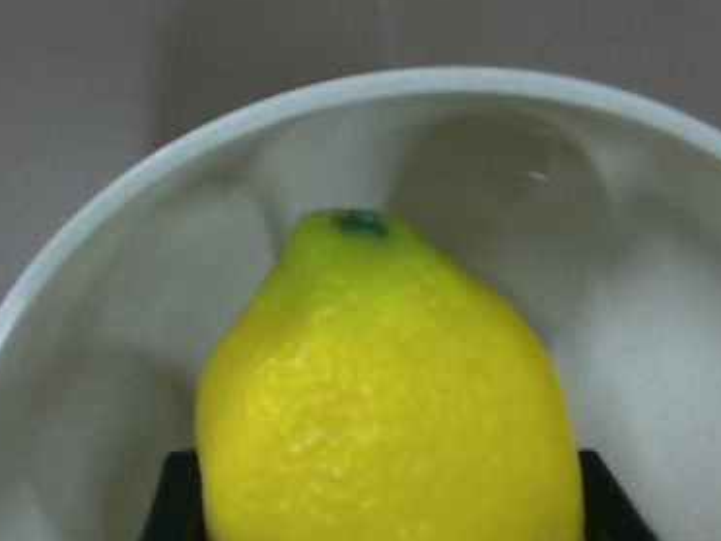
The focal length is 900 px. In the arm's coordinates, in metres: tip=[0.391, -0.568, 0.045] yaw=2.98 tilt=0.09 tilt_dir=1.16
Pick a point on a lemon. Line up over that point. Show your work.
Lemon: at (391, 444)
Spot straight below the gripper: (370, 377)
Error right in the picture ≈ 0.000 m
Error up in the picture ≈ 0.025 m, ignoring height (the point only appears below the landing spot because of the viewpoint)
Picture right, in the arm's axes = (cos(yaw), sin(yaw)) = (cos(2.98), sin(2.98)) = (-0.987, 0.161)
Picture up, in the arm's axes = (-sin(yaw), cos(yaw)) = (-0.161, -0.987)
Move = error right × picture right + error up × picture up = 0.000 × (-0.987, 0.161) + 0.025 × (-0.161, -0.987) = (-0.004, -0.025) m
New position = tip + move = (0.391, -0.568) + (-0.004, -0.025) = (0.387, -0.593) m
Distance to move = √((-0.004)² + (-0.025)²) = 0.025 m
Lined up to begin with (within 0.02 m)? 0.025 ≥ 0.02, so no
